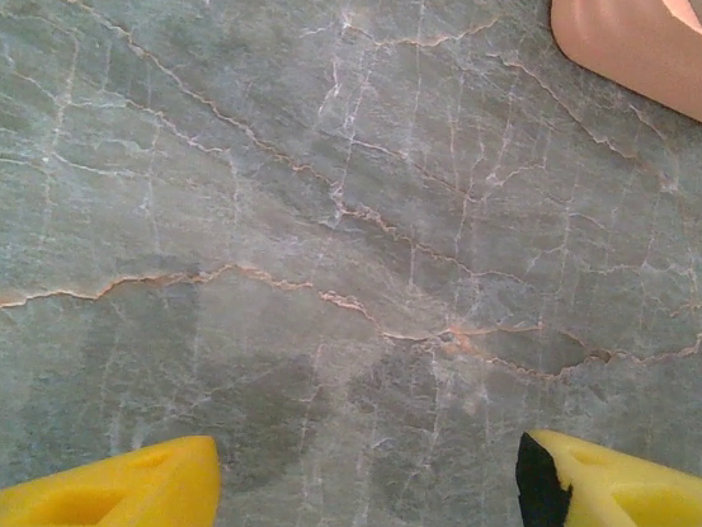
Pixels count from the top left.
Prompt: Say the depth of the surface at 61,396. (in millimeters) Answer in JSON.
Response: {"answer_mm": 120}

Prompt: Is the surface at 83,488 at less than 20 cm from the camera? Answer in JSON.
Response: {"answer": true}

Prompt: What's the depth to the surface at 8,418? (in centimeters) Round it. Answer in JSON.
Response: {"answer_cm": 12}

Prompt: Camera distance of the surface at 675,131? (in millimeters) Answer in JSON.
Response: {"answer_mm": 211}

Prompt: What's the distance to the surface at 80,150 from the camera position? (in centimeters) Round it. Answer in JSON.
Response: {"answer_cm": 13}

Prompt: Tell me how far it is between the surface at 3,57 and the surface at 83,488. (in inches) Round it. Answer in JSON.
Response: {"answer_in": 4}

